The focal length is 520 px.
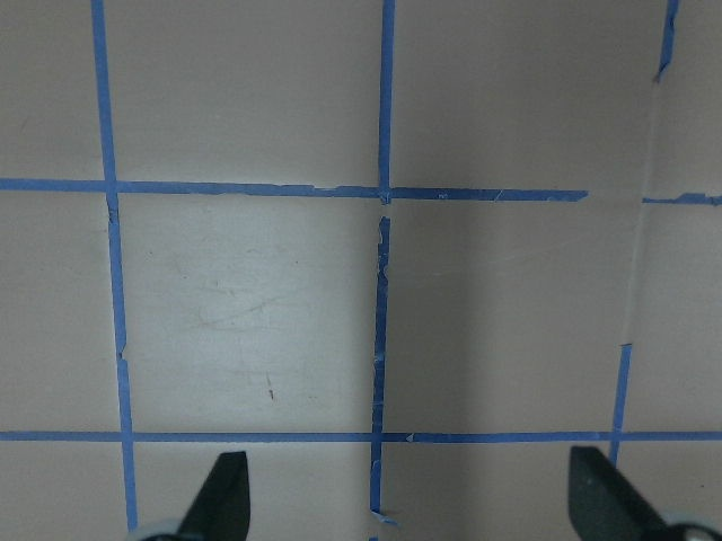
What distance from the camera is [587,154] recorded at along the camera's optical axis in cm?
47.4

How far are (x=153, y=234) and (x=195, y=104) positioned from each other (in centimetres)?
12.1

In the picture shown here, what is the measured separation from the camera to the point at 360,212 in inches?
18.69

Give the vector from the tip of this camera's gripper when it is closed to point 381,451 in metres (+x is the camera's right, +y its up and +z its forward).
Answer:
(0.005, -0.122, 0.363)

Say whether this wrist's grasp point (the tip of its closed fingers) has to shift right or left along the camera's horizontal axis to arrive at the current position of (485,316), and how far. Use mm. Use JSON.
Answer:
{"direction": "right", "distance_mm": 104}

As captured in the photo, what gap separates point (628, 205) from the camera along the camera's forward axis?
48.5cm

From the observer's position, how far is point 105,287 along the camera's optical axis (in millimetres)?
478

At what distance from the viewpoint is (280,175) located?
1.526 feet

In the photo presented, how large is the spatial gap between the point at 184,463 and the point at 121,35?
39.7 cm

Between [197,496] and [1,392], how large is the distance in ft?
1.59

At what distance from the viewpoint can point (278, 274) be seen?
0.48 meters

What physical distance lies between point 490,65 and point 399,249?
178 millimetres

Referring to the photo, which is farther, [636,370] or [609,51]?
[636,370]

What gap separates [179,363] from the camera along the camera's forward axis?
1.626ft

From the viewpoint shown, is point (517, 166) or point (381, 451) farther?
point (381, 451)

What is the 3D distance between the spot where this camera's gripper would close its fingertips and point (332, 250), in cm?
33.2

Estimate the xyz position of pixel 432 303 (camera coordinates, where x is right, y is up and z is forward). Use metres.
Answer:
(0.065, -0.029, 0.495)

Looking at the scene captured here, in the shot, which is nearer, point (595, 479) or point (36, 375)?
point (595, 479)

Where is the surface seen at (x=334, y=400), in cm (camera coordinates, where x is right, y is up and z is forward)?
(-2.9, -12.5, 51.1)

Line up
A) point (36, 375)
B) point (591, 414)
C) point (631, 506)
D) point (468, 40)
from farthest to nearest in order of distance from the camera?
point (591, 414) → point (36, 375) → point (468, 40) → point (631, 506)

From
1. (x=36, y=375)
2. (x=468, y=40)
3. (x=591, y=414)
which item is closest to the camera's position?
(x=468, y=40)

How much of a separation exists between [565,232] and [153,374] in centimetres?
41.0

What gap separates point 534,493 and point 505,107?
1.267 feet

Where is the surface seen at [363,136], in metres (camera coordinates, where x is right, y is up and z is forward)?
(0.000, 0.120, 0.462)

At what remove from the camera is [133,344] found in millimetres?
490

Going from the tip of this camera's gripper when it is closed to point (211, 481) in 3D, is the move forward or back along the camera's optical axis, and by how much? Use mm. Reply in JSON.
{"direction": "back", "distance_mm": 33}

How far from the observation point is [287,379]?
1.652 feet
